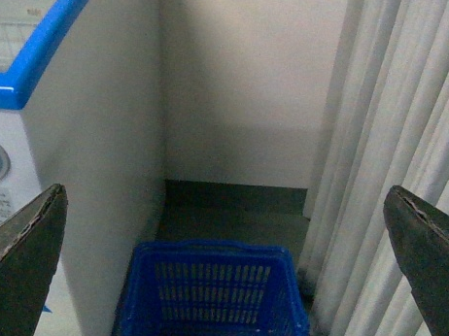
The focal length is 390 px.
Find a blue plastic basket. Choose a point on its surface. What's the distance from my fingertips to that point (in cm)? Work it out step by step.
Where the fingertips would meet: pixel (221, 199), depth ≈ 10.0 cm
Blue plastic basket: pixel (193, 289), depth ≈ 84.1 cm
Ahead = object depth - fingertip depth = 84.1 - 10.0 = 74.1 cm
Right of the fingertips ≈ -0.1 cm
Down from the fingertips ≈ 36.6 cm
Straight-line distance = √(ahead² + right² + down²) = √(74.1² + (-0.1)² + 36.6²) = 82.6 cm
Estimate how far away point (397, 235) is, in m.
0.09
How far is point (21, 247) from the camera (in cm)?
7.7
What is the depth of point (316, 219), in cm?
83.9
